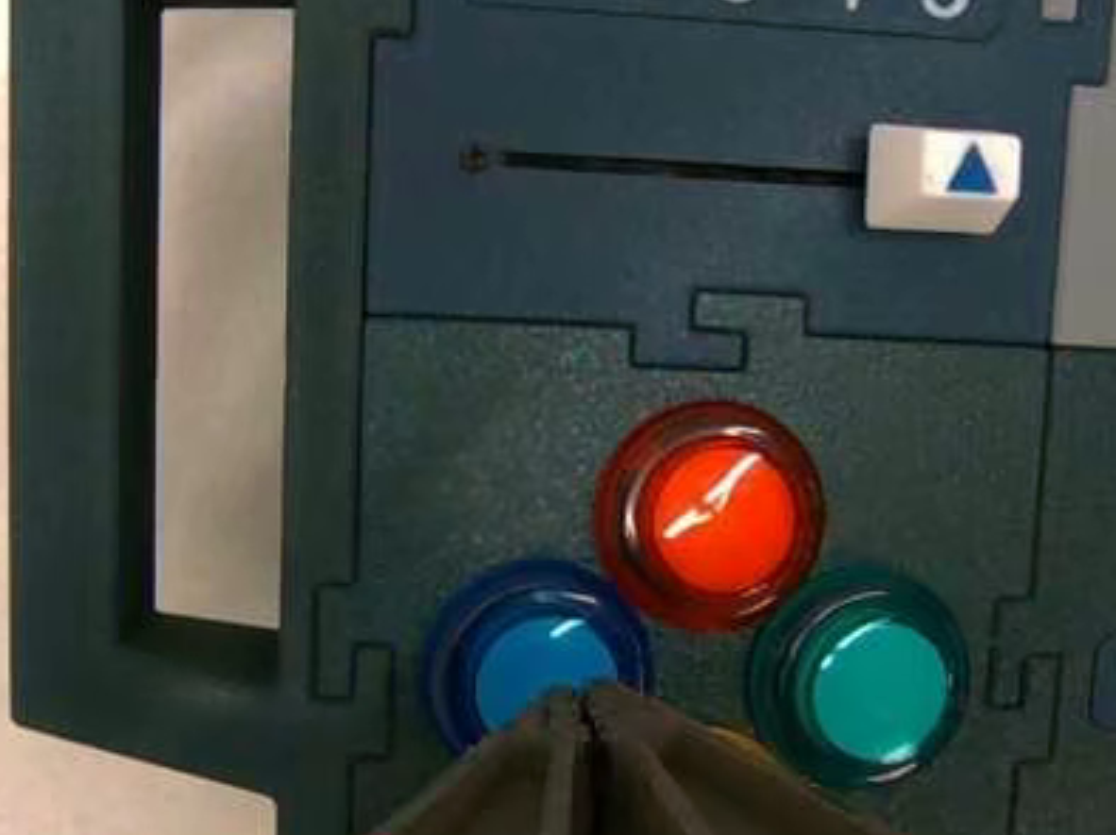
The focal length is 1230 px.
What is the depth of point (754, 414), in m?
0.171
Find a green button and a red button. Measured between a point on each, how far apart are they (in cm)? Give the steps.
Green button: at (859, 680), depth ≈ 17.0 cm
Red button: at (709, 516), depth ≈ 16.6 cm
Difference in the image plane ≈ 3.1 cm
Depth difference = 17.0 - 16.6 = 0.4 cm
Total distance = √(difference in the image plane² + depth difference²) = √(3.1² + 0.4²) = 3.1 cm
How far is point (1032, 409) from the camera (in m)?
0.178
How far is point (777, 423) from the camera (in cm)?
17.2
